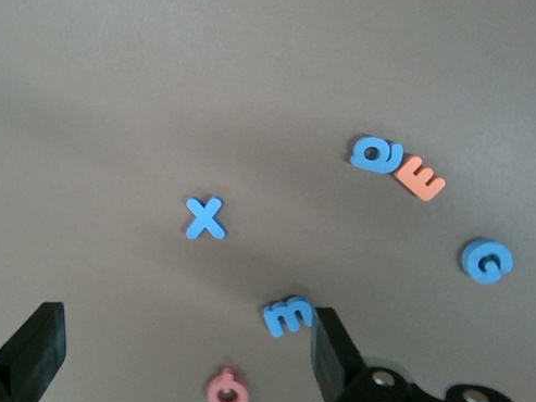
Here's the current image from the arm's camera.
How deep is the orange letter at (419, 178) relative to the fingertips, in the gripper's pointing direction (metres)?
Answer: 0.139 m forward.
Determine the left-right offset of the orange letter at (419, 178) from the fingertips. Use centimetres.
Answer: Approximately 15.5 cm to the right.
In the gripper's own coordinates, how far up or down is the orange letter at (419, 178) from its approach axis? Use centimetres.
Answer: Go 4.2 cm up.
